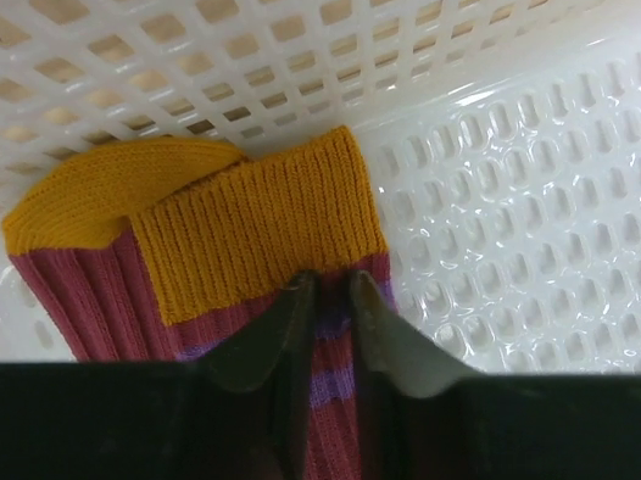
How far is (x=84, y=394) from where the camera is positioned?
0.034 meters

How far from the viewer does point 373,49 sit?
0.376 ft

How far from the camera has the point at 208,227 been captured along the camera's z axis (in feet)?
0.463

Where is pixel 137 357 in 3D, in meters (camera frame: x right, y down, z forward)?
(-0.057, 0.036, 0.149)

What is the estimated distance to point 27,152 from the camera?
110mm

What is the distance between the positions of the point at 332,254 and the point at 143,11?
8.6cm

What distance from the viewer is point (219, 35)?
0.091m

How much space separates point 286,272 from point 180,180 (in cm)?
4.1

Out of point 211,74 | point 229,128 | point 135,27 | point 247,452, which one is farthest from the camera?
point 229,128

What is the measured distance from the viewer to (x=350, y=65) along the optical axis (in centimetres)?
11.8

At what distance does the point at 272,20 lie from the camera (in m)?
0.091

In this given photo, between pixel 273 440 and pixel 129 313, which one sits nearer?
pixel 273 440

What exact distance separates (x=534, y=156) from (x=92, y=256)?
5.59 inches

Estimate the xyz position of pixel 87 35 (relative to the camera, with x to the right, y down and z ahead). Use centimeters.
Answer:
(-4.0, -3.5, 8.0)

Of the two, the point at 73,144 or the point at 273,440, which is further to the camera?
the point at 73,144

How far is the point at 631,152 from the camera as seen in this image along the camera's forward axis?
0.150 metres

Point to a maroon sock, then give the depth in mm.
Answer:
(251,234), 142 mm

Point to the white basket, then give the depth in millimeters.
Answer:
[517,172], 152 millimeters

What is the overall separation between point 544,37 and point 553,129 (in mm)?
29
